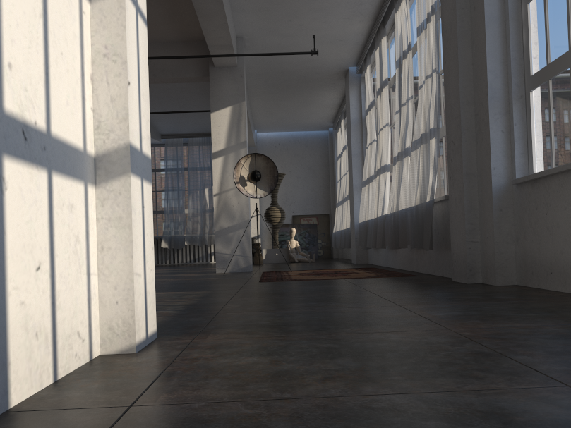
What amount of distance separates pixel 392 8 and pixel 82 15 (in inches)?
298

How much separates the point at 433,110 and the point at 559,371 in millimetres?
5315

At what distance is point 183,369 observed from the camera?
6.57 ft

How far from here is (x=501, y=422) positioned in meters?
1.27

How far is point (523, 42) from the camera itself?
5125 millimetres

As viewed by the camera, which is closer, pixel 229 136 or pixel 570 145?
pixel 570 145

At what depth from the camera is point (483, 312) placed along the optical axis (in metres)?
3.23

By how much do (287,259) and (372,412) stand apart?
14547mm

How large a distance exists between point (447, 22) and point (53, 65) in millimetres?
4709

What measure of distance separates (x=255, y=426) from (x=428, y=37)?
6.46 meters

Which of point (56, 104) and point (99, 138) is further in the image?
point (99, 138)

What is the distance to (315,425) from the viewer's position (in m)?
1.30

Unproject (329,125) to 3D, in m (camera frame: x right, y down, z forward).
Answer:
(1.30, -2.63, 18.58)

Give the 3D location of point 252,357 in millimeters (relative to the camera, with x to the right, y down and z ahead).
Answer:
(-114, 500, 2157)

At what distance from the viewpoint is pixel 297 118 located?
1752 centimetres

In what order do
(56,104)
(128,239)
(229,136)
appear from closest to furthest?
(56,104), (128,239), (229,136)

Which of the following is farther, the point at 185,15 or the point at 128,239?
the point at 185,15

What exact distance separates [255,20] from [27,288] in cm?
884

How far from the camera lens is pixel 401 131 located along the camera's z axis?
8327mm

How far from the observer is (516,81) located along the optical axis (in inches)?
202

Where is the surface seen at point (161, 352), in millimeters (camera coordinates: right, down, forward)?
(-467, 524, 2361)

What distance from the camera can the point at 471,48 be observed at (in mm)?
5591

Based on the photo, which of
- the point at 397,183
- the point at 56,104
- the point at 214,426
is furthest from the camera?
the point at 397,183
